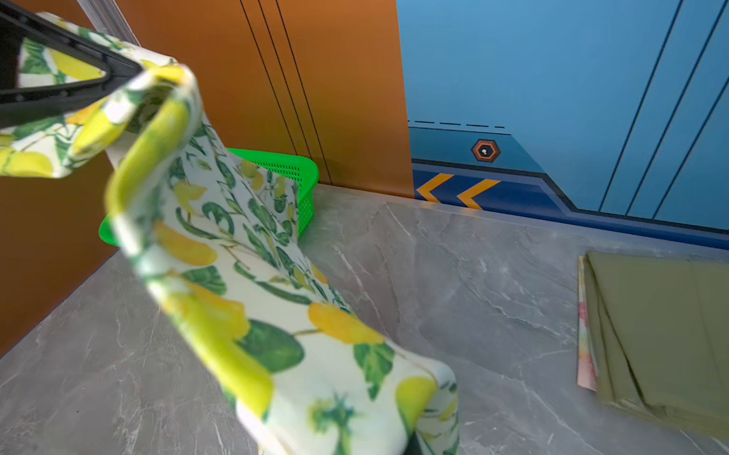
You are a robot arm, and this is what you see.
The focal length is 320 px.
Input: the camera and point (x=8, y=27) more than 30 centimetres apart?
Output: nope
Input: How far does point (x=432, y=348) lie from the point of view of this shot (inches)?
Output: Around 18 inches.
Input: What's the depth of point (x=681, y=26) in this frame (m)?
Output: It's about 0.32 metres away.
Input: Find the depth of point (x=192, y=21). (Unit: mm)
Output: 590 millimetres.
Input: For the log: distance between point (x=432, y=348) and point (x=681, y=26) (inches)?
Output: About 18 inches, straight-line.
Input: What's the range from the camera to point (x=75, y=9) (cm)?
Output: The camera is 61 centimetres from point (x=75, y=9).
